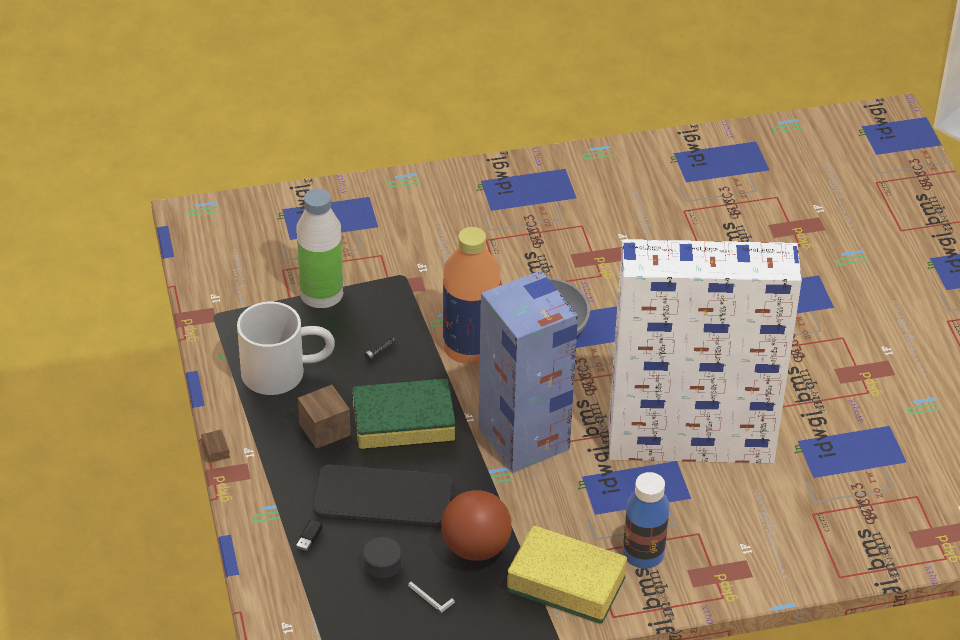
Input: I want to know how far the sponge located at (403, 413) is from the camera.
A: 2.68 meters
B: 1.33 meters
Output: A
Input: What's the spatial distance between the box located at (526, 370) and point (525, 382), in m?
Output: 0.02 meters
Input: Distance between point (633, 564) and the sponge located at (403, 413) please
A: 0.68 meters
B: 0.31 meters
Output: B
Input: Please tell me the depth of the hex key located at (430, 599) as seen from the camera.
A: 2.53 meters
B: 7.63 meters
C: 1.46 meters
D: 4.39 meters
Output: A
